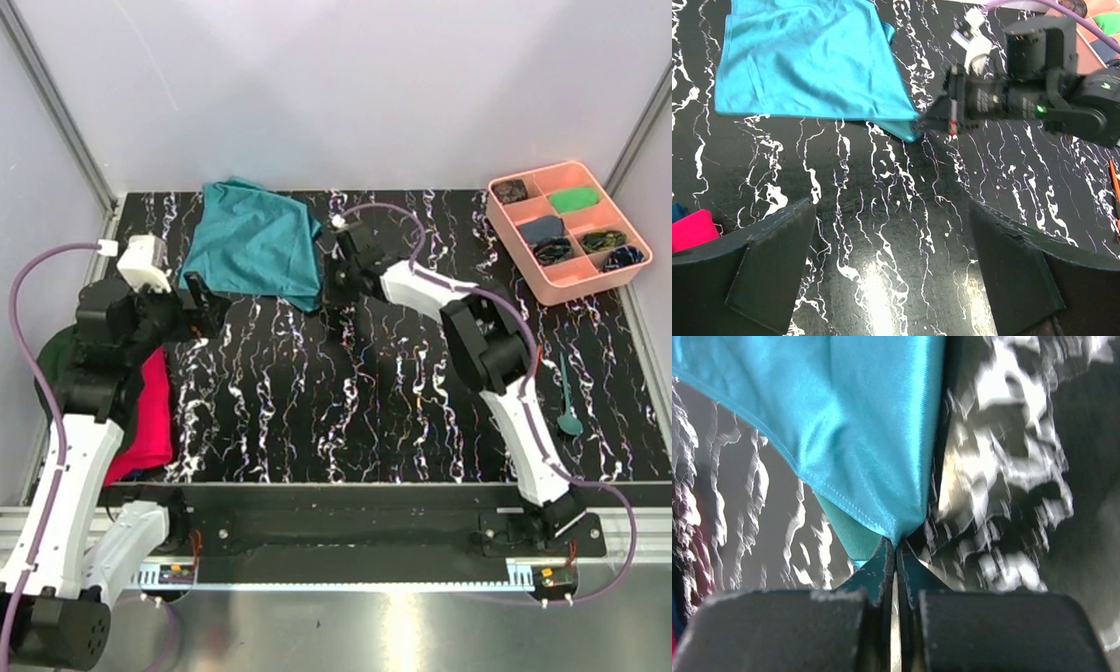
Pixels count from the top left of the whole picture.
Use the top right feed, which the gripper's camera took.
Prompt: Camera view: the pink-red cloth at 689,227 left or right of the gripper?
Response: Going by the photo, left.

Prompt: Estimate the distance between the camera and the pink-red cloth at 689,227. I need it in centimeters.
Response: 29.5 cm, roughly.

